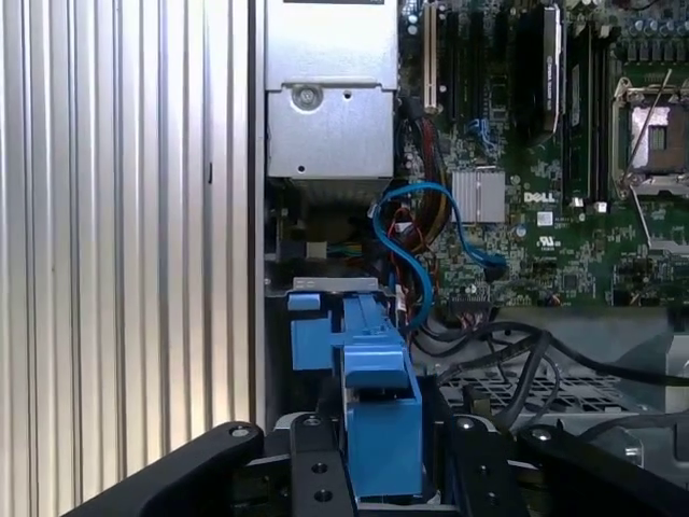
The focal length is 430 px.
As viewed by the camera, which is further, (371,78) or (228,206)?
(228,206)

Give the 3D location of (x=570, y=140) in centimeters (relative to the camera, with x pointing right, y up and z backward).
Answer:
(18.7, 10.2, -35.0)

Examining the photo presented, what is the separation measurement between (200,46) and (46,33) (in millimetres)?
133

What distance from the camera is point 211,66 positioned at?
37.1 centimetres

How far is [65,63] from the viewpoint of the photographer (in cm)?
36.6

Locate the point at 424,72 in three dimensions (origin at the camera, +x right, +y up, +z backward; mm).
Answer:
(65, 154, -340)

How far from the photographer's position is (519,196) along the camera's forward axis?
35.8cm

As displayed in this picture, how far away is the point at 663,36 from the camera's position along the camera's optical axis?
1.164 feet

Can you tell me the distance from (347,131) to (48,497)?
1.336 ft

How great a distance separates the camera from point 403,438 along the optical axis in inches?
4.62

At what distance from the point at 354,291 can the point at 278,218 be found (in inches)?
2.37

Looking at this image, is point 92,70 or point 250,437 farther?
point 92,70

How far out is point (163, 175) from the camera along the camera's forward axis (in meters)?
0.37

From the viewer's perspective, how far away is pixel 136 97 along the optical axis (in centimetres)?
36.9

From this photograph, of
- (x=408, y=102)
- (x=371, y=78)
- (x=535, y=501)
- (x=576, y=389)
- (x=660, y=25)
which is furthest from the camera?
(x=660, y=25)

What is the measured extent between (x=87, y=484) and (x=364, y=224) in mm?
331

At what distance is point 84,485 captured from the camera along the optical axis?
36.9 cm
